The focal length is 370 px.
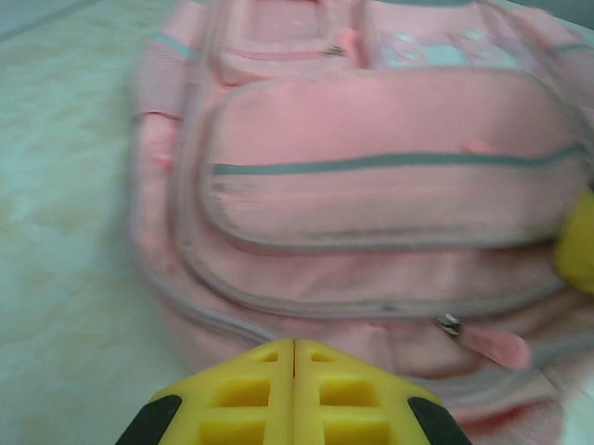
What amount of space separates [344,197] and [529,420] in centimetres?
13.1

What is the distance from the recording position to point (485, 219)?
0.184 metres

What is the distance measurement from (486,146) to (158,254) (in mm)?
206

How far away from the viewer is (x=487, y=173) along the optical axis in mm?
199

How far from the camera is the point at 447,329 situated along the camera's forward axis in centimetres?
17.4

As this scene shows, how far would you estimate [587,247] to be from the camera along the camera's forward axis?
15.1 centimetres

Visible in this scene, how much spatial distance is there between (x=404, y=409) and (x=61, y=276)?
0.251 metres

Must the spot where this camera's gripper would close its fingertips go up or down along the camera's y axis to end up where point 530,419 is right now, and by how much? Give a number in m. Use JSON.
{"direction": "down", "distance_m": 0.049}

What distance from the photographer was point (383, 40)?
308 millimetres

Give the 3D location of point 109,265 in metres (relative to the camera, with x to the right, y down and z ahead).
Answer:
(-0.124, 0.028, 0.249)

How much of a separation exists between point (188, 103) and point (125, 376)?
0.194 metres

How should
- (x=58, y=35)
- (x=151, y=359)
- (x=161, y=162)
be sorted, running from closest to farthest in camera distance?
1. (x=151, y=359)
2. (x=161, y=162)
3. (x=58, y=35)

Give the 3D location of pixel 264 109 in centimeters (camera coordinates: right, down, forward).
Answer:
(-1.8, -8.0, 25.3)

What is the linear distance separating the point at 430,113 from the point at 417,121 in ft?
0.041

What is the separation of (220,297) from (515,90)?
0.236 metres

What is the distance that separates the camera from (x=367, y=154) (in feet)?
0.716

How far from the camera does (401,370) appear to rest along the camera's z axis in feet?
0.560

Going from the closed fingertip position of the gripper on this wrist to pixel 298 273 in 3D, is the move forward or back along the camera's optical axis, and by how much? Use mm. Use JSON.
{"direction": "forward", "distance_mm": 98}

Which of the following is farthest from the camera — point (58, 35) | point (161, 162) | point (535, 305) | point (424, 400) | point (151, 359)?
point (58, 35)

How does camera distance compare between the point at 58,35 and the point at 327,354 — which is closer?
the point at 327,354

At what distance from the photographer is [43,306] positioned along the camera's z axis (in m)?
0.231

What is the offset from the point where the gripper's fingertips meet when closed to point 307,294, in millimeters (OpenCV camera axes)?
(8, 1, 92)

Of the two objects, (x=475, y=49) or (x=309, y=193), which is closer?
(x=309, y=193)

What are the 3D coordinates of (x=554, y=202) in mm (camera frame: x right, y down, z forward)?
(136, -12, 187)

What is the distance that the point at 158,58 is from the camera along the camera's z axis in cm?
30.4

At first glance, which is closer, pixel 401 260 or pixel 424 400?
pixel 424 400

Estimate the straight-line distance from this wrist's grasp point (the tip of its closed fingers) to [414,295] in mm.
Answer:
102
